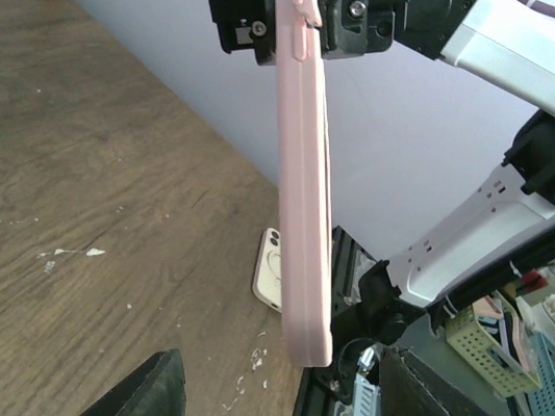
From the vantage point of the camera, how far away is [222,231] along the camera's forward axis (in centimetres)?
60.1

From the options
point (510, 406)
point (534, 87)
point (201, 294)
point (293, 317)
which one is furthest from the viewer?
point (510, 406)

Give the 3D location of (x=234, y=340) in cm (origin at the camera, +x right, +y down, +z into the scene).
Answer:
(-5.1, 15.9, 48.2)

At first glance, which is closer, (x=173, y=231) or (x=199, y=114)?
(x=173, y=231)

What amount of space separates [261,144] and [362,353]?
0.446m

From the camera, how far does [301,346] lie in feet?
0.334

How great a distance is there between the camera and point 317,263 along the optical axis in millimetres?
102

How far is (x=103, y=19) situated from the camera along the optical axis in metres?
0.808

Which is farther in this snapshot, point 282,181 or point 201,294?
point 201,294

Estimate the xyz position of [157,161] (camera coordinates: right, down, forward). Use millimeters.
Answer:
(-177, -68, 606)

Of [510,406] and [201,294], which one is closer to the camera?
[201,294]

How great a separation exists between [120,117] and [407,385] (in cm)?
61.9

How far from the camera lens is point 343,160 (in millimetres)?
812

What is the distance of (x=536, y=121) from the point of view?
16.10 inches

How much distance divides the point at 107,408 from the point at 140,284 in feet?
1.321

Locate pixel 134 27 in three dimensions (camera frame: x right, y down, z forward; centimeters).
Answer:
(-27.6, -34.9, 79.8)

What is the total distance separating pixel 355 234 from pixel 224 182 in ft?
1.091

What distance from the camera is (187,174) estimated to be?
63.6cm

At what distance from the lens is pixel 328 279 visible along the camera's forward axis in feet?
0.343

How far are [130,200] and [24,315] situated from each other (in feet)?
0.669

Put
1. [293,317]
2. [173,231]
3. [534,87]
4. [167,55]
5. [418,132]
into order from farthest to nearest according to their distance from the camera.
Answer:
[167,55] > [418,132] > [173,231] > [534,87] > [293,317]

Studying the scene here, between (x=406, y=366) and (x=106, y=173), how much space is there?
1.653 feet

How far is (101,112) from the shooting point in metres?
0.591
